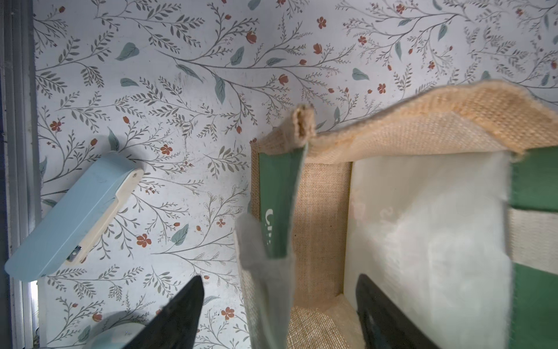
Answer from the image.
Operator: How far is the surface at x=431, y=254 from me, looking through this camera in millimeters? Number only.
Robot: 189
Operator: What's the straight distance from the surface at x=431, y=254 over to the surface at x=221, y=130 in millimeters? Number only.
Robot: 292
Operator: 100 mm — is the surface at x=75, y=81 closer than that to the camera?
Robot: nope
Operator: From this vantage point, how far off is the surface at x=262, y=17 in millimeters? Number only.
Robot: 300
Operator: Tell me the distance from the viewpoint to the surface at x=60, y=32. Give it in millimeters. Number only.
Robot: 262
